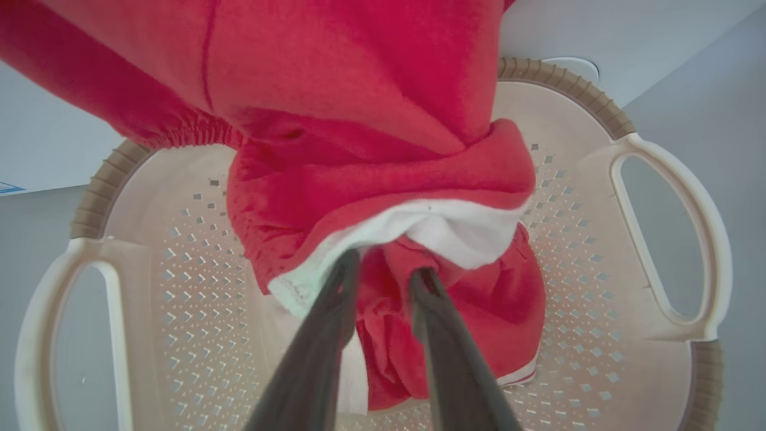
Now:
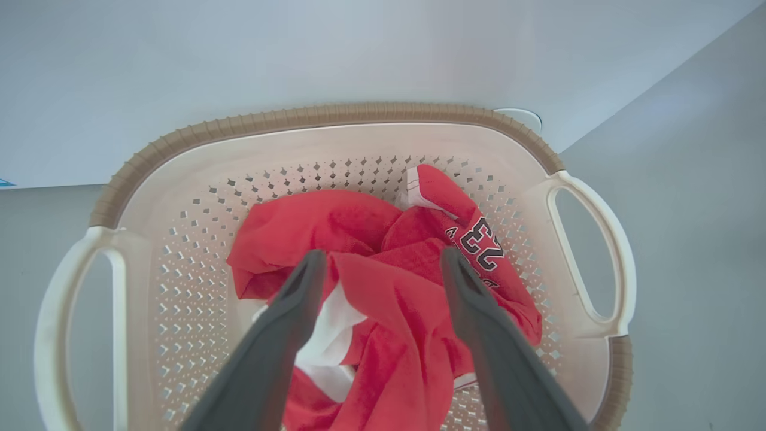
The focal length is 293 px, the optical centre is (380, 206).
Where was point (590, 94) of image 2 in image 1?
[669, 27]
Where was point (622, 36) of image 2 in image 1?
out of view
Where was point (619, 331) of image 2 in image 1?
[706, 336]
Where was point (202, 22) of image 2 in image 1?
out of view
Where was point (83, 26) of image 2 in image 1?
out of view
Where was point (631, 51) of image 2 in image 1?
out of view
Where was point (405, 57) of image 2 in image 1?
out of view
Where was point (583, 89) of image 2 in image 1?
[662, 20]
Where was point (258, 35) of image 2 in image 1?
out of view
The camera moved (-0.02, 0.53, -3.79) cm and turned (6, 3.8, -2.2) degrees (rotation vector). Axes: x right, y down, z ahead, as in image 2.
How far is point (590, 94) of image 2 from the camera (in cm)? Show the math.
In image 1: (669, 27)
Lens distortion: too large to triangulate
Depth by eye ~ 21.2 cm
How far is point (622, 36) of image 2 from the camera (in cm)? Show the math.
In image 1: out of view, so can't triangulate
Depth by eye ~ 16.1 cm
